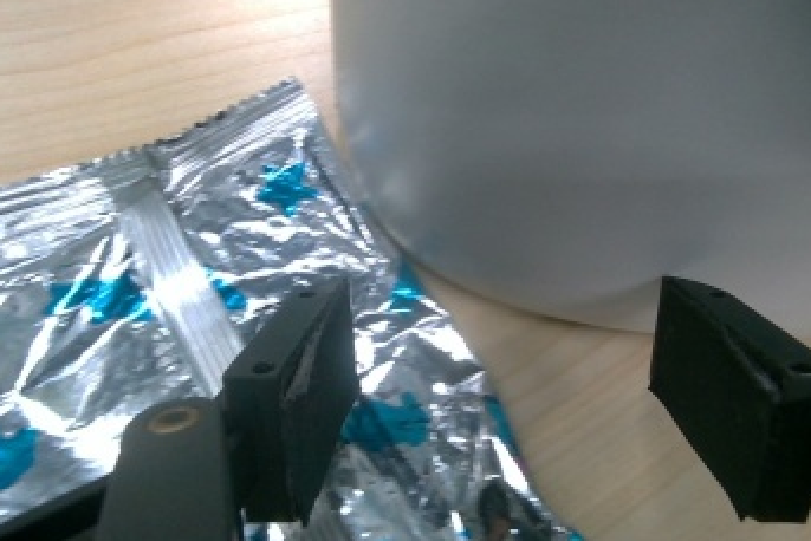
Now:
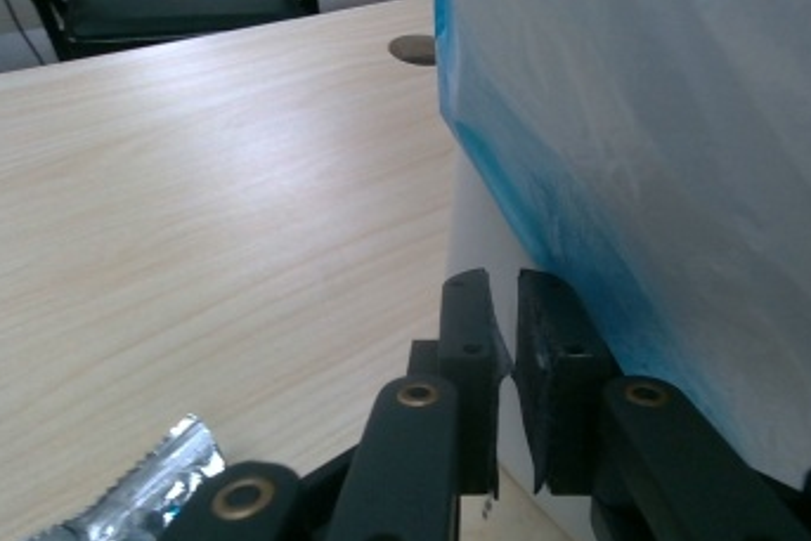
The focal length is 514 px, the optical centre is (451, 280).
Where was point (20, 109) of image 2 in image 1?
out of view
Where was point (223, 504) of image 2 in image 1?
on the gripper
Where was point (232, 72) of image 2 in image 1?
out of view
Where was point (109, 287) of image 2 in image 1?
out of view
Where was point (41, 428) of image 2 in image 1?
[105, 84]
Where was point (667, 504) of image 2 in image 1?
on the gripper
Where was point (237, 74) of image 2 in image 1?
out of view
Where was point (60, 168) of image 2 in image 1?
out of view
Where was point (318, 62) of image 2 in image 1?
out of view
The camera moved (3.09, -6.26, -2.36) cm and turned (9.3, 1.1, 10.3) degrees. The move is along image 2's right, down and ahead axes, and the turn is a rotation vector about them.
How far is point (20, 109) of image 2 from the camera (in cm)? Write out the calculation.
In image 1: out of view, so can't triangulate
Estimated depth ≈ 27.8 cm
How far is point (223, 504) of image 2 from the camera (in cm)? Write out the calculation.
In image 1: it moves with the camera, so can't triangulate
Estimated depth ≈ 5.7 cm
